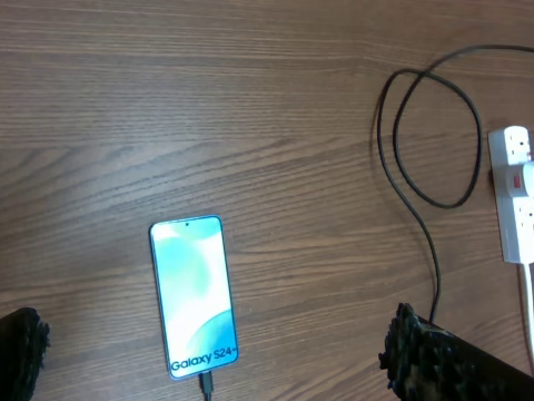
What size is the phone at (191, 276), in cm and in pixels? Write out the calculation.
Physical size ≈ 15.8 cm
Edge pixels: (184, 218), (205, 371)
Size in the image = √((205 − 184)² + (371 − 218)²) = 154 px
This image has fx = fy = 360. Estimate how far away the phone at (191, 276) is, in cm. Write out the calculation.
Distance from the camera = focal length × physical size ÷ size in the image = 360 × 15.8 ÷ 154 = 36.9 cm
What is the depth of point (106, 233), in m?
0.35
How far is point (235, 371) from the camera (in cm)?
39.2
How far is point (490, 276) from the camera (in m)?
0.54
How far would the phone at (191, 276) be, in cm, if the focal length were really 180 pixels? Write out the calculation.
Distance from the camera = focal length × physical size ÷ size in the image = 180 × 15.8 ÷ 154 = 18.5 cm
